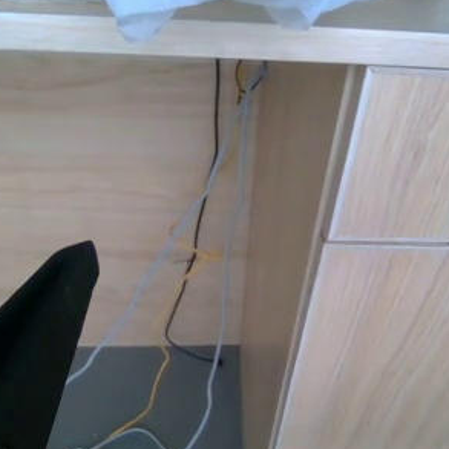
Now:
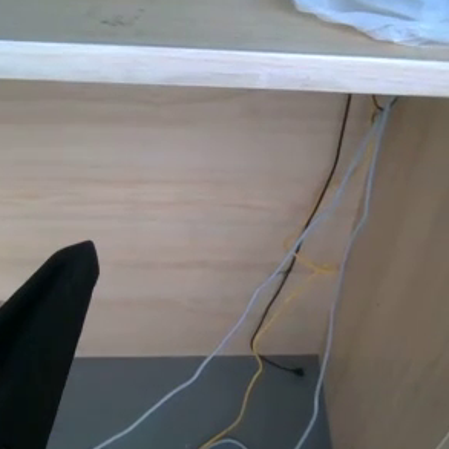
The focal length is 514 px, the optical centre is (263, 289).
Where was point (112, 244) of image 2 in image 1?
[7, 232]
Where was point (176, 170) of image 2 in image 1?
[60, 157]
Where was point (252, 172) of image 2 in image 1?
[136, 158]
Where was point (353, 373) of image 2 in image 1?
[249, 361]
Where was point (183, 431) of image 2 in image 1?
[93, 420]
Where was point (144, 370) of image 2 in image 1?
hidden
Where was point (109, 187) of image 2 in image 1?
out of view
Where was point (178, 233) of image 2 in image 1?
[74, 221]
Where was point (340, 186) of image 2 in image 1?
[229, 172]
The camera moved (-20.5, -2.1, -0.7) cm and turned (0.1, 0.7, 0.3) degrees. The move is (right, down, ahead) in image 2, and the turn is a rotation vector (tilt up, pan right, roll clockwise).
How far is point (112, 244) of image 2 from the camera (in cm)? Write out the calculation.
In image 1: (7, 232)
Lens distortion: small
Without the rotation = (7, 232) rotated by (-0.1, -0.7, -0.3) degrees = (-1, 234)
Parallax in x = -1 - 112 = -113 px
Pixels from centre = -1 - 263 = -264 px
Depth = (focal length * move right - pixels from centre * move ahead) / parallax = (514 * (-20.5) - (-264) * (-0.7)) / (-113) = (-10537 - 184.8) / (-113) = -10721.8 / (-113) = 94.9 cm
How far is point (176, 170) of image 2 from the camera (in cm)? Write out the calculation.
In image 1: (60, 157)
Lens distortion: small
Without the rotation = (60, 157) rotated by (-0.1, -0.7, -0.3) degrees = (52, 158)
Parallax in x = 52 - 176 = -124 px
Pixels from centre = 52 - 263 = -211 px
Depth = (focal length * move right - pixels from centre * move ahead) / parallax = (514 * (-20.5) - (-211) * (-0.7)) / (-124) = (-10537 - 147.7) / (-124) = -10684.7 / (-124) = 86.2 cm
